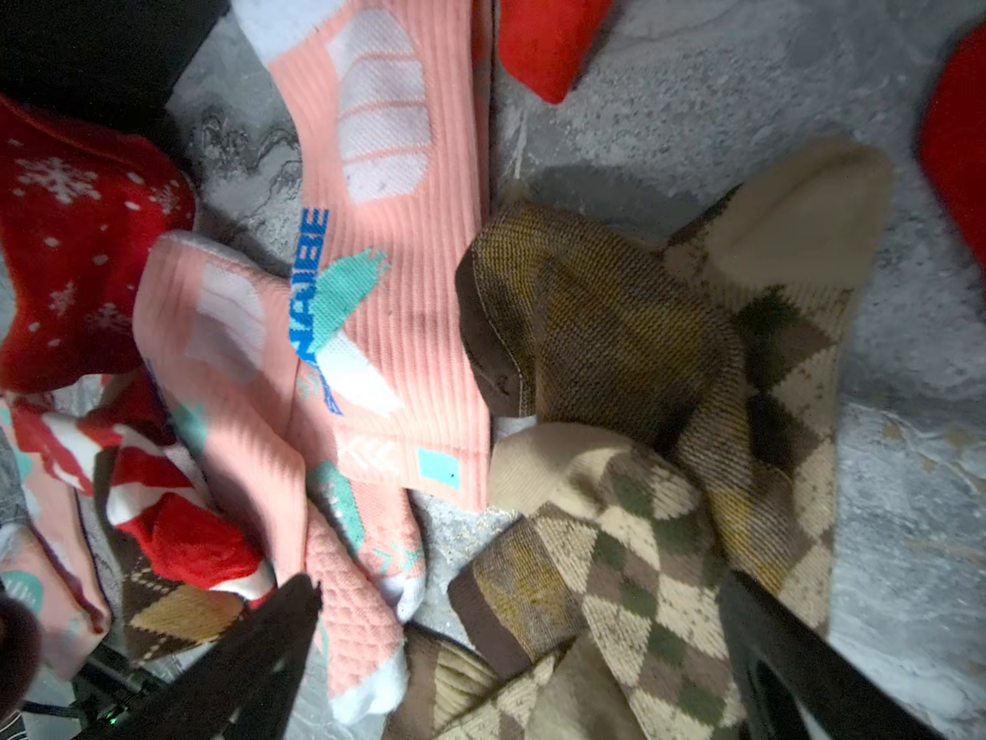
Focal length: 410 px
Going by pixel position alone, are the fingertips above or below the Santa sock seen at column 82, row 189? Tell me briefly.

In the picture, the fingertips are below the Santa sock seen at column 82, row 189.

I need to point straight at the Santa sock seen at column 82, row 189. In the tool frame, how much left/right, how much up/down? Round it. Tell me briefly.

Move 8 inches to the left and 3 inches up.

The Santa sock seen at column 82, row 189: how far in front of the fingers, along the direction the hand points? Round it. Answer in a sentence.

The remaining forward travel before the fingers are even with the Santa sock seen at column 82, row 189 is 5 inches.

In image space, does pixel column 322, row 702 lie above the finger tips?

No.

